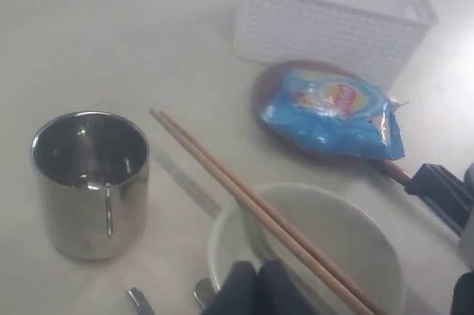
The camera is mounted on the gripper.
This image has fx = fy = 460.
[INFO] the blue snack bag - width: 12.4 cm.
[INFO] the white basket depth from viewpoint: 50.3 cm.
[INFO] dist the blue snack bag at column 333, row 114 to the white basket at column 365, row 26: 14.0 cm.
